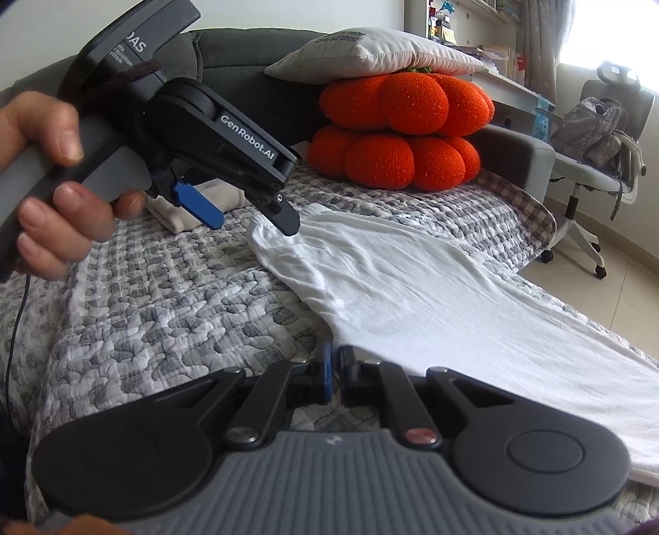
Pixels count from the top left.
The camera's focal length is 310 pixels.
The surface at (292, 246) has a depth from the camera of 0.31 metres.
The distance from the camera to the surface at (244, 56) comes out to 0.65 metres.
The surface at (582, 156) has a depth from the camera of 0.92 metres.
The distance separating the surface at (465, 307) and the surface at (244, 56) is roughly 0.81 metres.
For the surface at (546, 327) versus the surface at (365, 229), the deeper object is the surface at (365, 229).
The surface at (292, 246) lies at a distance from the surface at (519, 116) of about 1.81 metres.
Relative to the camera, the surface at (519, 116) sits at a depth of 1.38 metres.
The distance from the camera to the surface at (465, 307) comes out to 0.24 metres.
